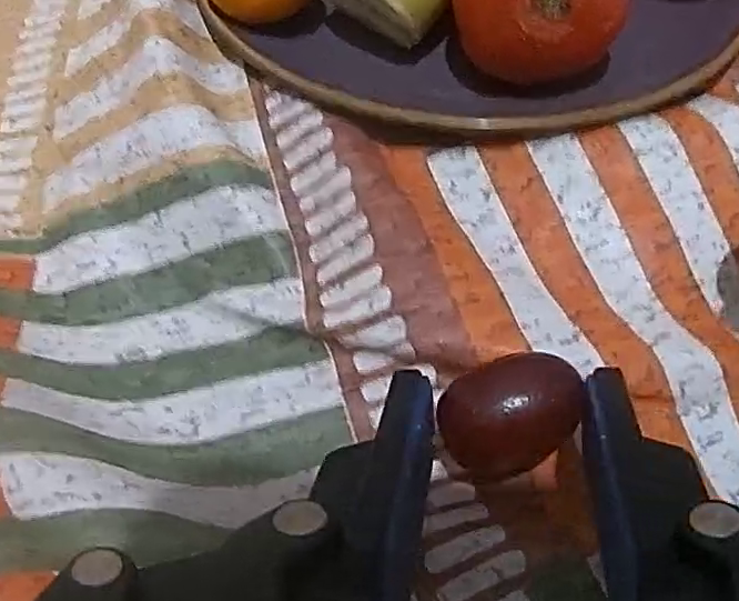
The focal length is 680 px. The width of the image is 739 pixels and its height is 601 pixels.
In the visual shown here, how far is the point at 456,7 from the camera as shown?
160 millimetres

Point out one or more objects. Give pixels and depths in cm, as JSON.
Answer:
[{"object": "dark purple plate", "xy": [390, 79], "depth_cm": 17.0}, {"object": "small dark red fruit", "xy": [508, 414], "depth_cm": 11.7}]

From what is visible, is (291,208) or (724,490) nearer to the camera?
(724,490)

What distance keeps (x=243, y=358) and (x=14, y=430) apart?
0.054m

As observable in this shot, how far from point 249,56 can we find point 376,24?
0.037m

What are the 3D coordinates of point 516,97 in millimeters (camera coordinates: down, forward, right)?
(-51, 164, 36)

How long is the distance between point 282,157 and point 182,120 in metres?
0.028

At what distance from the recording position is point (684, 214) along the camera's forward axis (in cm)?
15.3

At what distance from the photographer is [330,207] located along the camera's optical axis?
0.160 metres

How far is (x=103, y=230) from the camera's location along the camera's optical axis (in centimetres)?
16.9

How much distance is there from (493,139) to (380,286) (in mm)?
50

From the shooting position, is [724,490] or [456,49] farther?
[456,49]

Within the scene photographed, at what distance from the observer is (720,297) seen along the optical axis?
0.482ft

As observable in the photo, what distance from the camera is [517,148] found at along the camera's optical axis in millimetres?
164

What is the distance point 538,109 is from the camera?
16.1 cm

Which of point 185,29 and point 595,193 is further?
point 185,29

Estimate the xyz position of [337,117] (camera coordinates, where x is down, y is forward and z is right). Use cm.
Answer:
(-4.6, 16.9, -0.9)

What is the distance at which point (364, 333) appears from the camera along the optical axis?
0.479 ft
